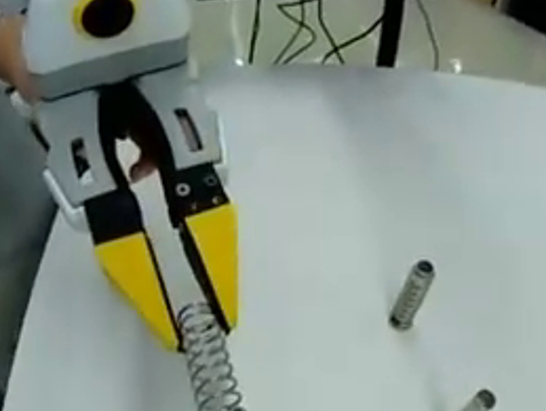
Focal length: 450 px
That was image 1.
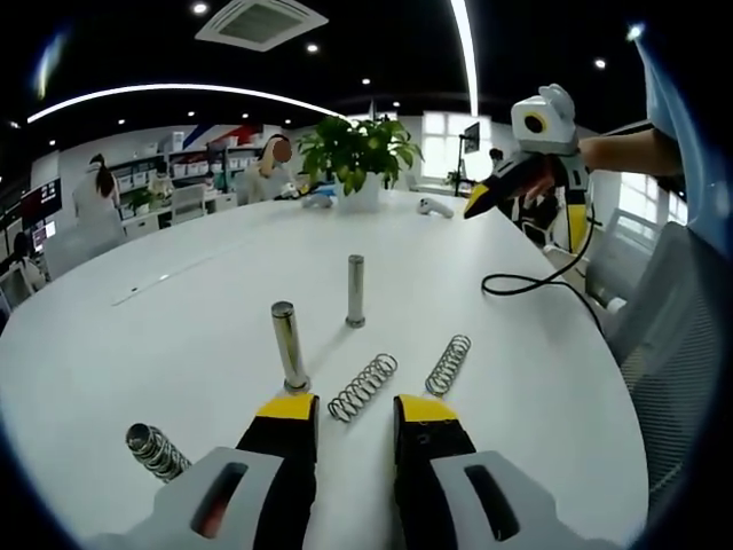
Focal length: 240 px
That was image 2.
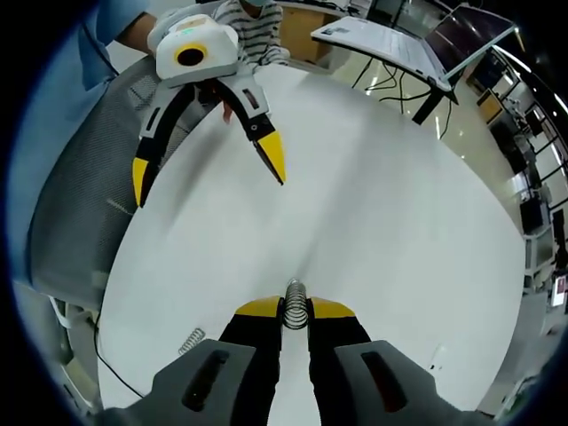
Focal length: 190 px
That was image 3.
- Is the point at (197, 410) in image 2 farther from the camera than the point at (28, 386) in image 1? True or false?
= False.
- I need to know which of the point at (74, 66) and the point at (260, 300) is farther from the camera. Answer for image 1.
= point at (260, 300)
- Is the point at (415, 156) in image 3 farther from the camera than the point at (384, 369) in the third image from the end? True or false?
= True.
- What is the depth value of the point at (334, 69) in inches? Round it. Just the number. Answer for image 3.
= 57
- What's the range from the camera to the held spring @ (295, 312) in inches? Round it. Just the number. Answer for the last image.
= 4
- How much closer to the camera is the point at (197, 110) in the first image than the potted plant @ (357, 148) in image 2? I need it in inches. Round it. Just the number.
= 16
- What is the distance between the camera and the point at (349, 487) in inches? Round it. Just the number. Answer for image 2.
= 3
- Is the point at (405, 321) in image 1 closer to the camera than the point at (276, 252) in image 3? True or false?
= False.
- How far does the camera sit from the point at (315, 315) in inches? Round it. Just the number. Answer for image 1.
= 12
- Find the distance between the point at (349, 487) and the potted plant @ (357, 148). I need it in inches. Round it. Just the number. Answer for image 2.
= 28
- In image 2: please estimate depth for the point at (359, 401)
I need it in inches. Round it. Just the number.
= 5
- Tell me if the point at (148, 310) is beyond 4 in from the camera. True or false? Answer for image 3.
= True.
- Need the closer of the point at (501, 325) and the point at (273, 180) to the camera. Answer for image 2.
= point at (501, 325)
